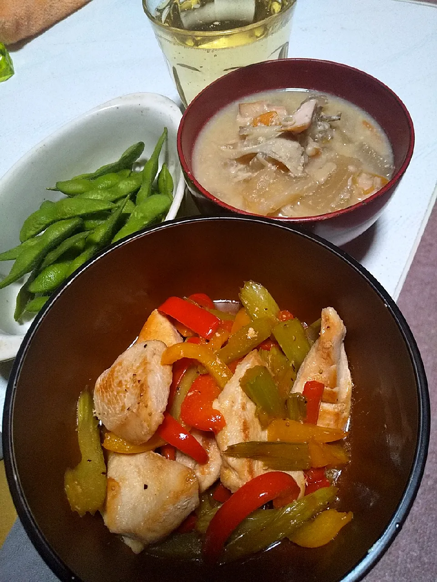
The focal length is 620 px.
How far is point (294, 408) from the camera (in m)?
0.24
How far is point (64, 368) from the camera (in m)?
0.26
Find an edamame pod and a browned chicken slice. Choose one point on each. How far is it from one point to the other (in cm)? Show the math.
Edamame pod: pixel (60, 214), depth ≈ 30.9 cm
Browned chicken slice: pixel (241, 429), depth ≈ 23.4 cm
Difference across the image ≈ 12.6 cm
Depth difference = 30.9 - 23.4 = 7.5 cm
Total distance = √(difference across the image² + depth difference²) = √(12.6² + 7.5²) = 14.7 cm
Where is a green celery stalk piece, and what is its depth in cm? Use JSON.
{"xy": [89, 464], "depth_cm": 24.4}
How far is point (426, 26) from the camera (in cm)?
40.8
